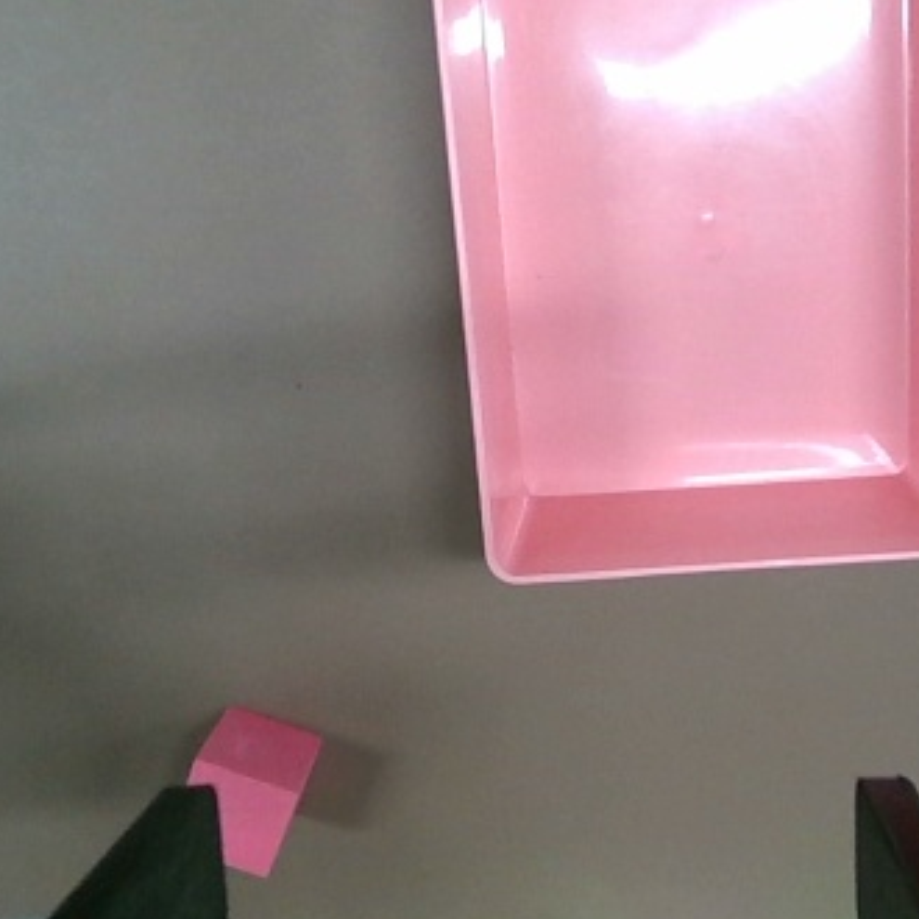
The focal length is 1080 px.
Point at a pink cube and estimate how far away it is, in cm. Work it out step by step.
Location: (254, 758)
Endpoints: (194, 769), (295, 809)
Span in the image = √((295 − 194)² + (809 − 769)²) = 109 px
Real span ≈ 6.1 cm
Distance from the camera = focal length × real span ÷ span in the image = 1080 × 6.1 ÷ 109 = 60.4 cm
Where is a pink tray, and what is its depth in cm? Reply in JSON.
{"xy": [719, 62], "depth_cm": 55.9}
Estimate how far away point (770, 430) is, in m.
0.609
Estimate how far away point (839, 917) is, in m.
0.689
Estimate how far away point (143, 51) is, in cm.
56.1
